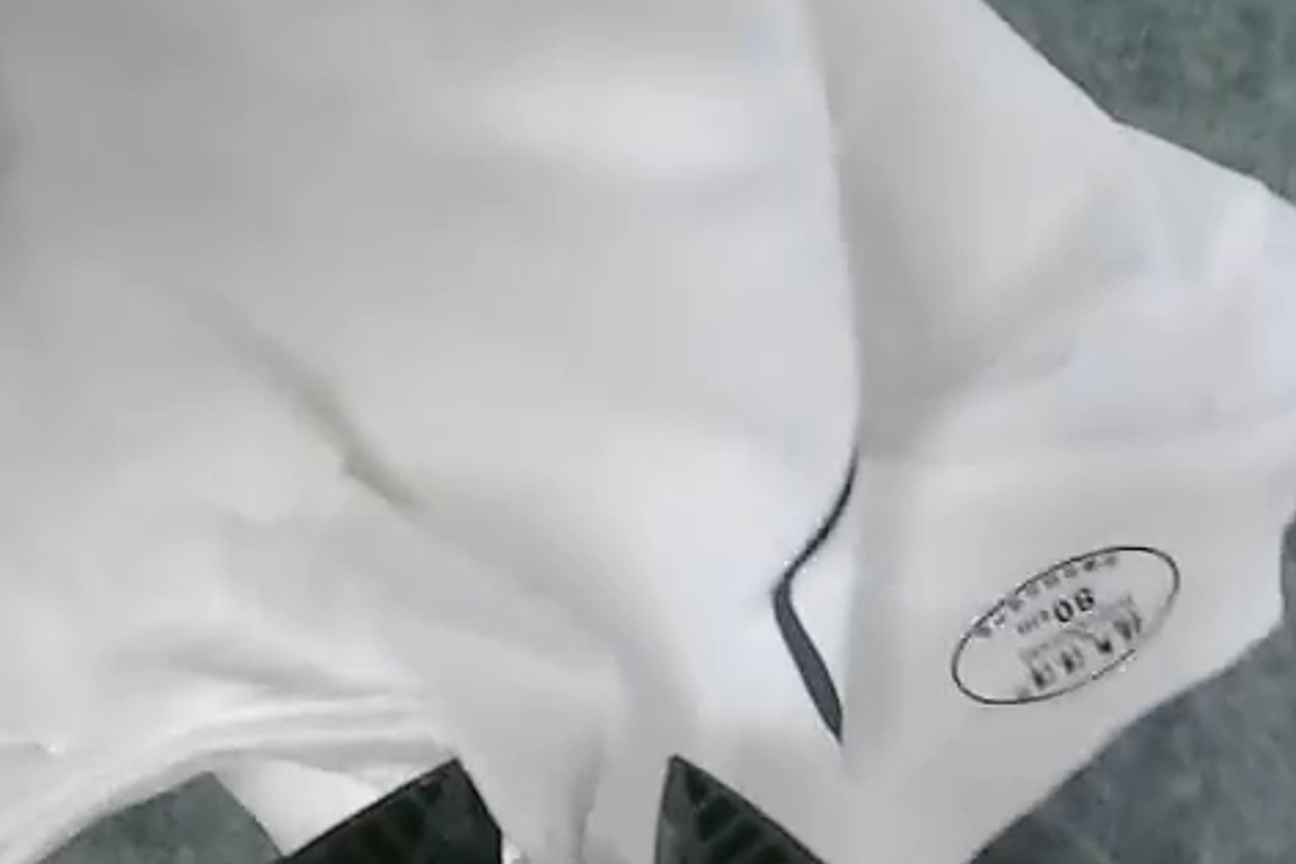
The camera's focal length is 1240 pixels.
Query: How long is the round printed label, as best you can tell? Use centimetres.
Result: 3.2
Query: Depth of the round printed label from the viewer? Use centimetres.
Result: 16.4
